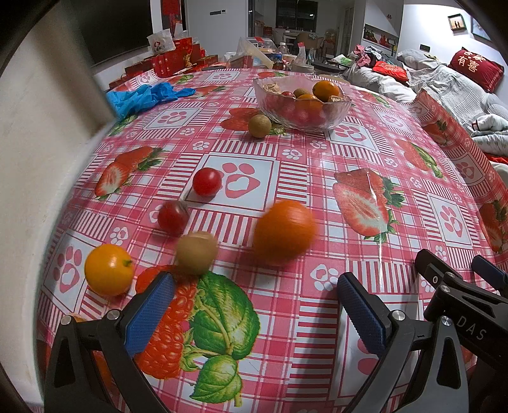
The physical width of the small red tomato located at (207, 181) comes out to 0.022 m.
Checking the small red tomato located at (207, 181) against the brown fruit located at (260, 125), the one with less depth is the small red tomato.
